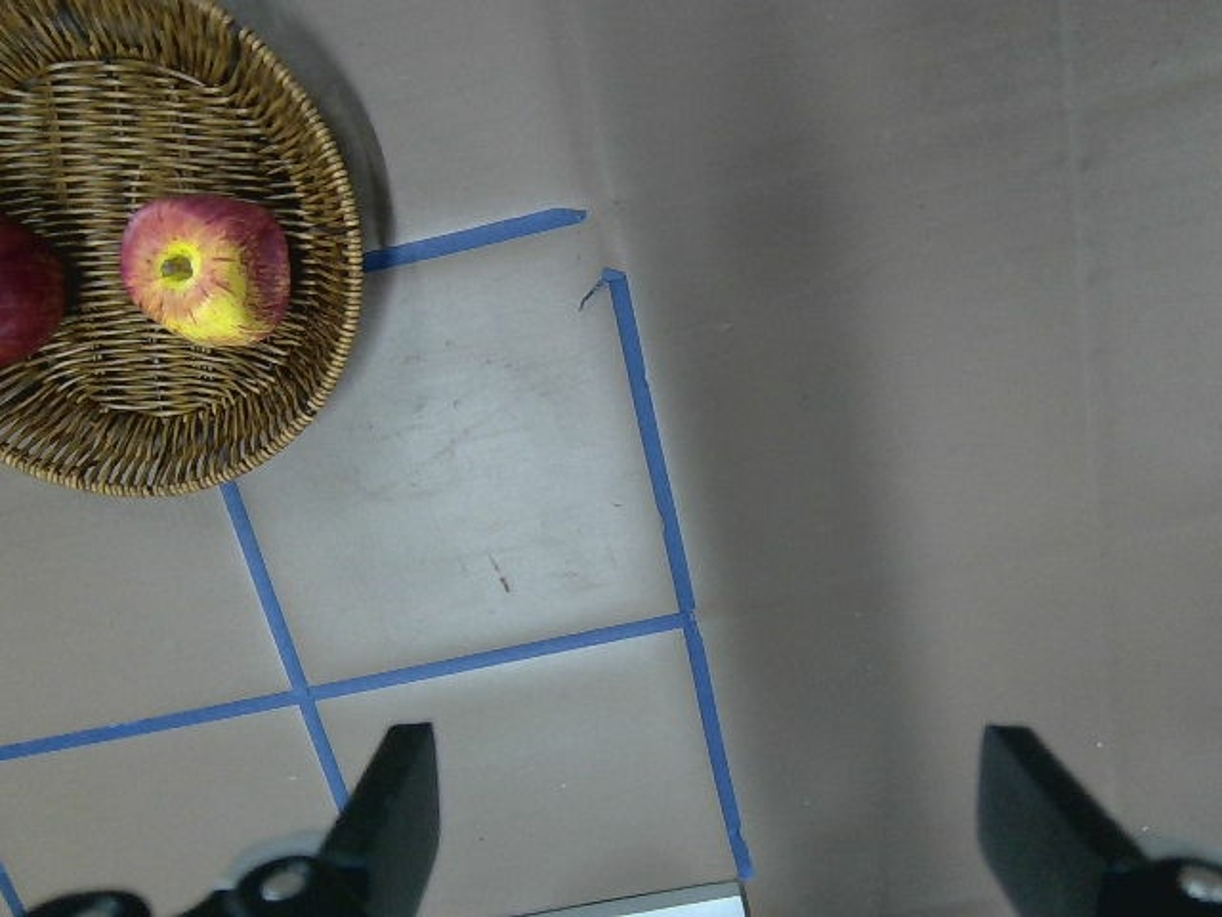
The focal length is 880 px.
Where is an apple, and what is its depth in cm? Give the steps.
Pixel: (205, 256)
Endpoints: (205, 195), (205, 344)
Size in the image = 344 − 195 = 149 px
Real size ≈ 6.9 cm
Depth = focal length × real size ÷ size in the image = 880 × 6.9 ÷ 149 = 40.8 cm
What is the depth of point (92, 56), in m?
0.440
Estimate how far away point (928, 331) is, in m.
0.473
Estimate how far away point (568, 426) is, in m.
0.496
